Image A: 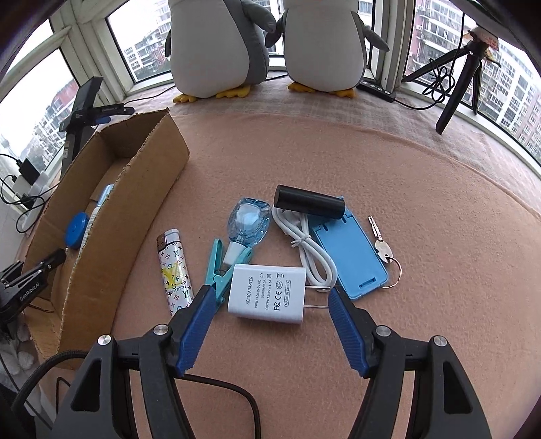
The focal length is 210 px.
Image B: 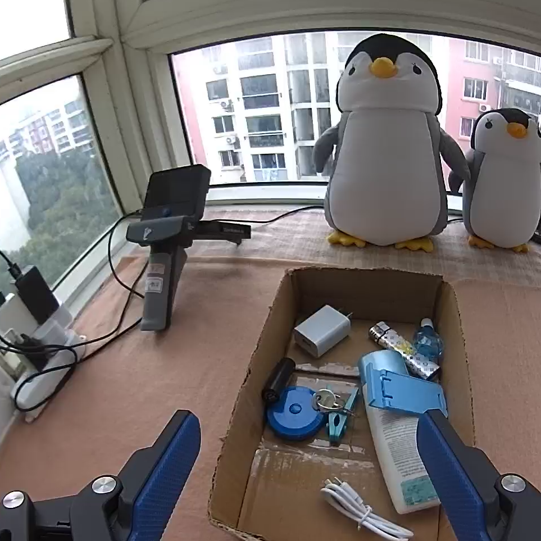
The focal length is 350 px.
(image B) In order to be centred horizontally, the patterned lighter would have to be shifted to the left.
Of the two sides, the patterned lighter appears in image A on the left.
